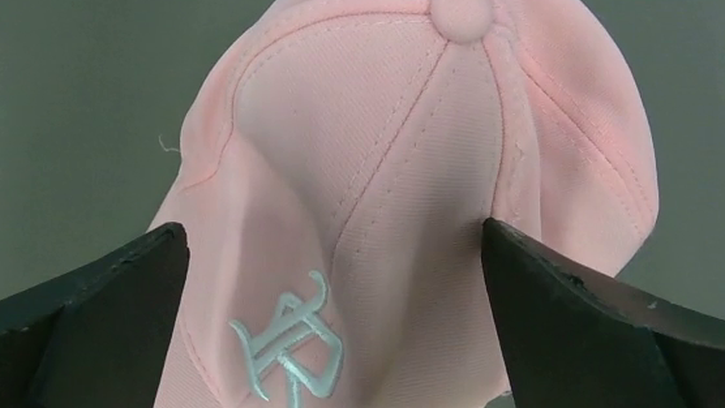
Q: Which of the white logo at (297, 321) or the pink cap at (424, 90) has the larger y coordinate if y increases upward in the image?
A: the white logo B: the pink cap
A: B
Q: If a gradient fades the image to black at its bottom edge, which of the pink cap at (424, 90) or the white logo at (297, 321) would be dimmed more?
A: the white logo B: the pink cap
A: A
